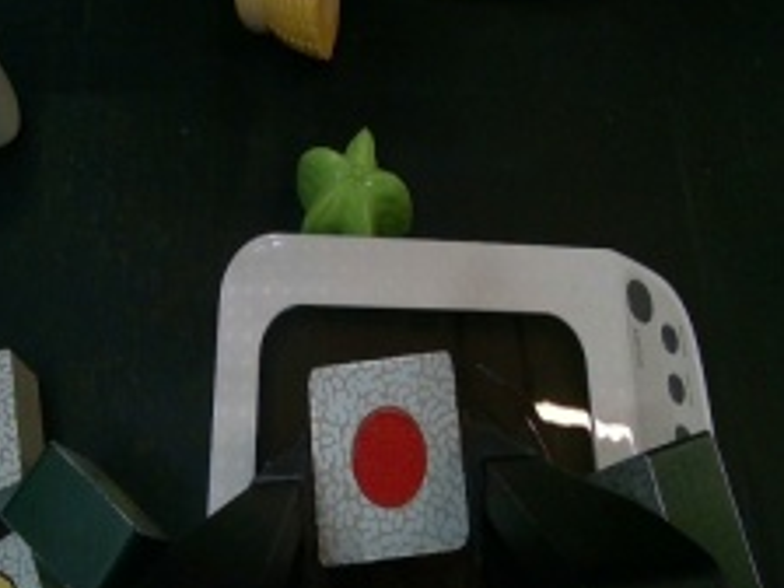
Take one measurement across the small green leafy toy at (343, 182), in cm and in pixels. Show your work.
Real span ≈ 4.0 cm
Opposite edges: (299, 182), (400, 182)
Span in pixels = 400 - 299 = 101 px
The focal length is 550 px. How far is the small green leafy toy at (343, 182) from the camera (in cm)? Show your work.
Depth = focal length × real span / span in pixels = 550 × 4.0 / 101 = 21.8 cm
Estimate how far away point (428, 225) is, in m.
0.235
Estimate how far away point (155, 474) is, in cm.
20.4
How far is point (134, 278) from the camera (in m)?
0.221
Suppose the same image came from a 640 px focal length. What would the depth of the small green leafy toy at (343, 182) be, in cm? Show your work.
Depth = focal length × real span / span in pixels = 640 × 4.0 / 101 = 25.3 cm
